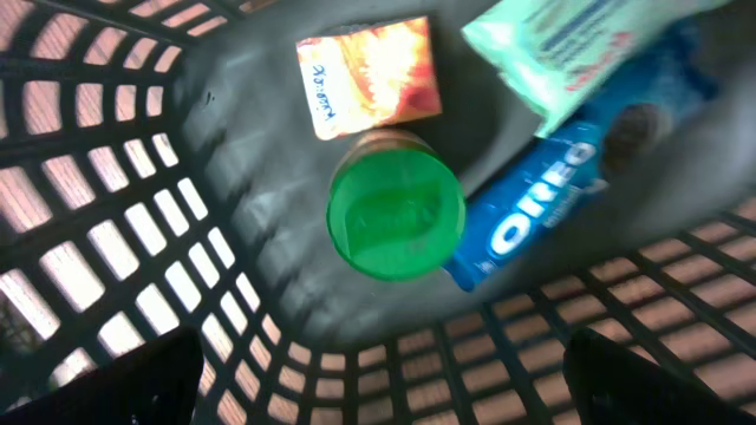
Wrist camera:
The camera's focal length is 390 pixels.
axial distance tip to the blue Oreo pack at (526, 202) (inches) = 5.9
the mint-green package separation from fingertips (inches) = 8.0
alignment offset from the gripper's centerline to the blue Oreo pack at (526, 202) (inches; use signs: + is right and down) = [3.6, 1.1]
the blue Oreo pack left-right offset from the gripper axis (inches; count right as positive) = 3.6
